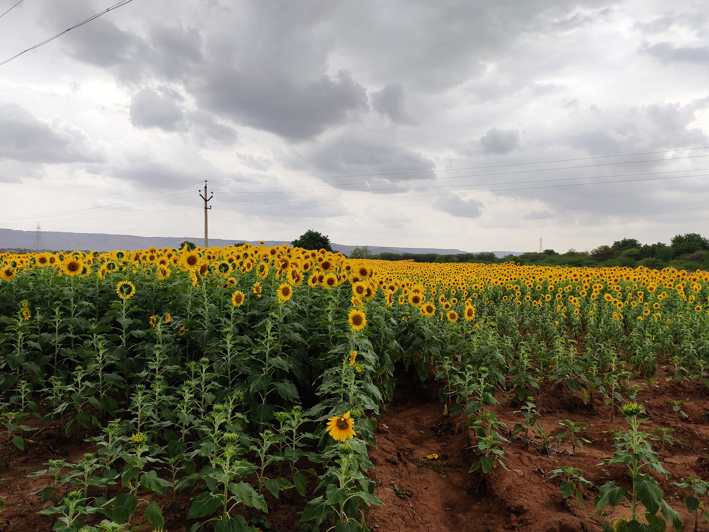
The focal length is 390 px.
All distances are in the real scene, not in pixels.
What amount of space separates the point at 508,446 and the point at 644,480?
6.21ft

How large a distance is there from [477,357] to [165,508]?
156 inches

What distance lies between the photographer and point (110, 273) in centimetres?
659

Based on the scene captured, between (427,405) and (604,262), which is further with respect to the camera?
(604,262)

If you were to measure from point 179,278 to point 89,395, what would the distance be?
7.51ft

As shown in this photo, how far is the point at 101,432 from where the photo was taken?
4.76m

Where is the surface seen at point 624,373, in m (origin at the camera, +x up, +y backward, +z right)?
(-1.58, -5.77, 3.95)

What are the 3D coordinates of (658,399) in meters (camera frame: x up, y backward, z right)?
(-2.07, -6.11, 4.71)

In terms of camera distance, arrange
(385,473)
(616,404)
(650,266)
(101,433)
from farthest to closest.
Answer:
(650,266)
(616,404)
(101,433)
(385,473)

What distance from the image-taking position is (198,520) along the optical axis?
3.09 metres

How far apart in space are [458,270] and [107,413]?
16627mm

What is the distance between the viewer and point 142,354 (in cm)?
512

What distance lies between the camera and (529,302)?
1227 centimetres

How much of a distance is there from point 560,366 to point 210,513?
518 centimetres

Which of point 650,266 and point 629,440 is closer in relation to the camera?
point 629,440

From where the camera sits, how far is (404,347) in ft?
20.5

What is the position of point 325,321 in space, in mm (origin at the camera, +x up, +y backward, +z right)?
(-641, -4539, -336)

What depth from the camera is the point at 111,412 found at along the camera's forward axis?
424 centimetres

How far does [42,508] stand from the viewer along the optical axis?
3.31 m

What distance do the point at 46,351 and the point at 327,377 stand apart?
13.6 ft

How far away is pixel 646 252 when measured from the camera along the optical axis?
39.5 meters

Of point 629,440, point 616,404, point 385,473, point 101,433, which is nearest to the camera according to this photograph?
point 629,440

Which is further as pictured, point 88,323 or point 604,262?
point 604,262
